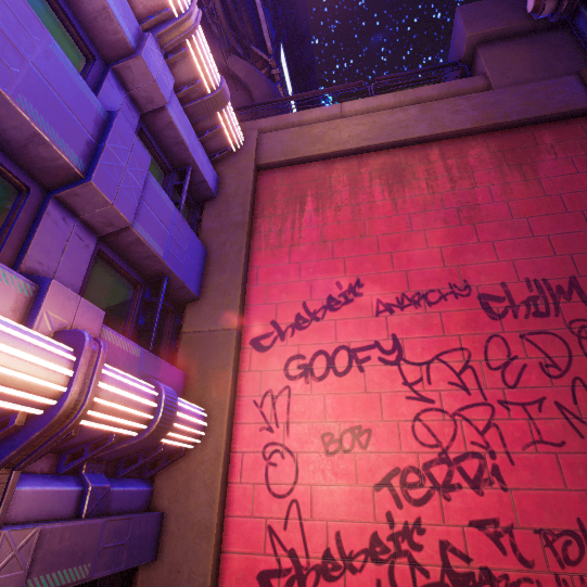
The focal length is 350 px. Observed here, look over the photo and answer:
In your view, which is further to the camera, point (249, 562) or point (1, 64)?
point (249, 562)

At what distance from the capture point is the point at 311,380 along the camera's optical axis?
651cm

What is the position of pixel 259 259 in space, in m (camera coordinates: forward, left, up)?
(8.21, 0.79, 0.77)

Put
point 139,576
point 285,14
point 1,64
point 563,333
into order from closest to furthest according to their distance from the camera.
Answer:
point 1,64, point 139,576, point 563,333, point 285,14

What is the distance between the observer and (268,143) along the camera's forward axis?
989 cm

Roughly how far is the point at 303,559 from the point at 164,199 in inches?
259

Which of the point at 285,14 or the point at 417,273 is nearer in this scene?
the point at 417,273

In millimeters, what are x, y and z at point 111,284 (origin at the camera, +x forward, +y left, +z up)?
(6015, 3150, 137)

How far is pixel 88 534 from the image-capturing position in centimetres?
412

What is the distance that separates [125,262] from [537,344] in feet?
24.1

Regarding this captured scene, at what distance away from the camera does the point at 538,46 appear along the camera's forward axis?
1013 cm

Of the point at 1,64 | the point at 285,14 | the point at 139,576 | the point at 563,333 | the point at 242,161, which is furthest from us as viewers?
the point at 285,14

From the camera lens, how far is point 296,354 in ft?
22.4

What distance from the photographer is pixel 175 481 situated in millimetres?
5823

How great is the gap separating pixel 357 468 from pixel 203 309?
14.3ft

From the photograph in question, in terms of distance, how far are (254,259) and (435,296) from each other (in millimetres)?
4068

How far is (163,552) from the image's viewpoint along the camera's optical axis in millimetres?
5317

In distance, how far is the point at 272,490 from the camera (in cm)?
571

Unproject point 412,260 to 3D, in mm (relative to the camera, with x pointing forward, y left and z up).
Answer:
(7309, -2497, 665)

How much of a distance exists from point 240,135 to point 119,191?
18.2 ft

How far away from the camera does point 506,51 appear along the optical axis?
33.8 ft

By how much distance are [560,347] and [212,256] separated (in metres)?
7.07

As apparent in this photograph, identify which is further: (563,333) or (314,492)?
(563,333)
